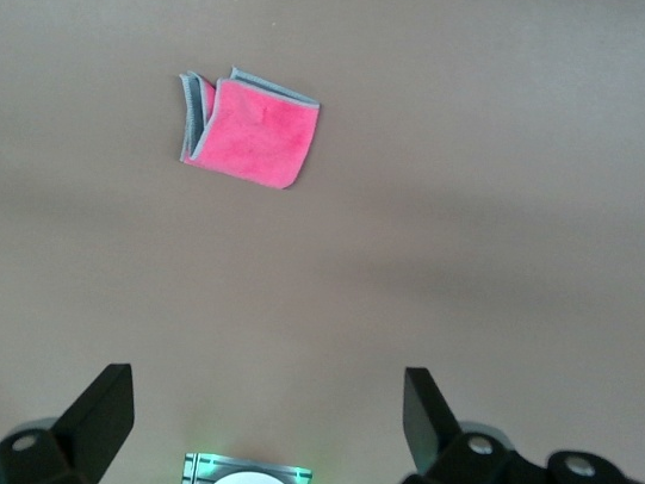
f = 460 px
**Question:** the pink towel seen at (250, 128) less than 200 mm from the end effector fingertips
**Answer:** No

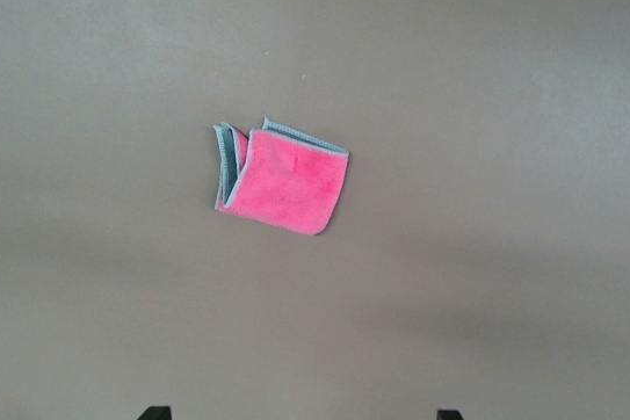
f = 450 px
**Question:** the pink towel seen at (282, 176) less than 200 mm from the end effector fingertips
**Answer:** No

